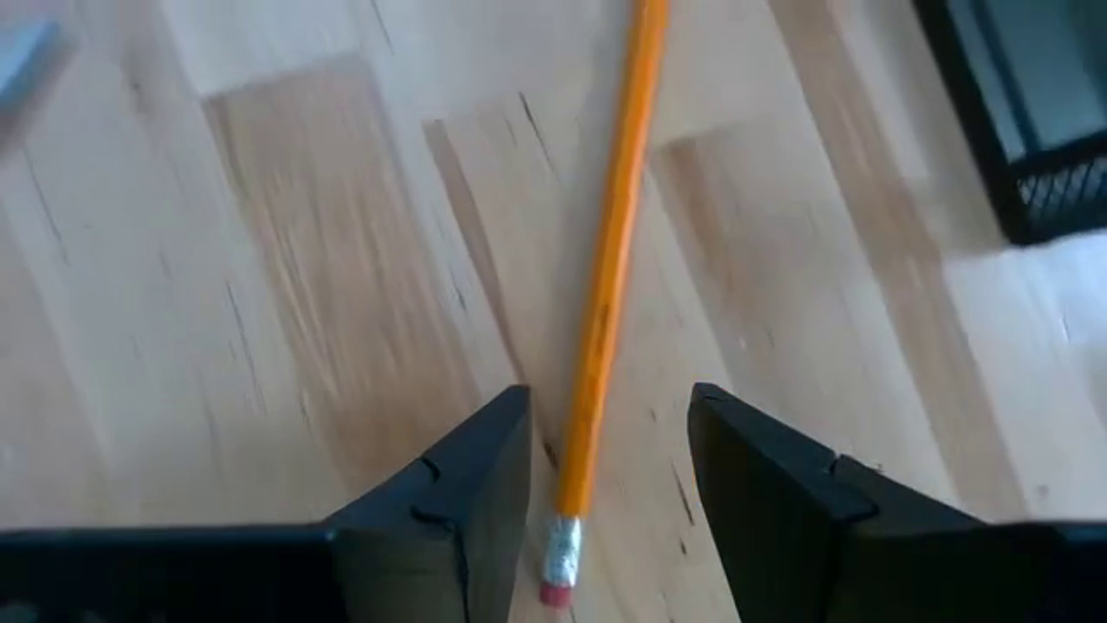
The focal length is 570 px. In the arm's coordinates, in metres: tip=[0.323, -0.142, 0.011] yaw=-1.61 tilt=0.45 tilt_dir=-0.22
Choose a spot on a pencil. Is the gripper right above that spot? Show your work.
Pencil: pixel (604, 276)
Going straight down, the gripper lands at: (606, 402)
Gap right in the picture ≈ 0.000 m
Gap up in the picture ≈ 0.028 m
Picture right, in the arm's axes = (cos(yaw), sin(yaw)) = (cos(-1.61), sin(-1.61)) = (-0.039, -0.999)
Picture up, in the arm's axes = (-sin(yaw), cos(yaw)) = (0.999, -0.039)
Move = gap right × picture right + gap up × picture up = 0.000 × (-0.039, -0.999) + 0.028 × (0.999, -0.039) = (0.028, -0.001) m
New position = tip + move = (0.323, -0.142) + (0.028, -0.001) = (0.351, -0.143) m
Distance to move = √(0.028² + (-0.001)²) = 0.028 m
Lined up (within 0.02 m)? 0.028 ≥ 0.02, so no
